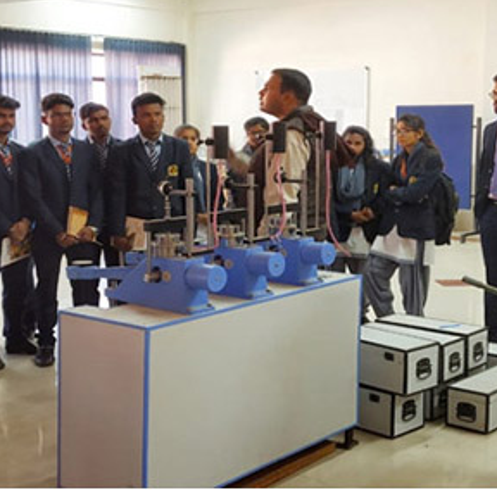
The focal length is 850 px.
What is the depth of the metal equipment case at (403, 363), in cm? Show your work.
Opposite edges: (359, 359), (439, 359)
Real size ≈ 32.9 cm
Size in the image = 439 − 359 = 80 px
Depth = focal length × real size / size in the image = 850 × 32.9 / 80 = 349.6 cm
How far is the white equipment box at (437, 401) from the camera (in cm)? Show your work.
Opposite edges: (436, 386), (434, 421)
Real size ≈ 15.1 cm
Size in the image = √((436 − 434)² + (421 − 386)²) = 35 px
Depth = focal length × real size / size in the image = 850 × 15.1 / 35 = 366.7 cm
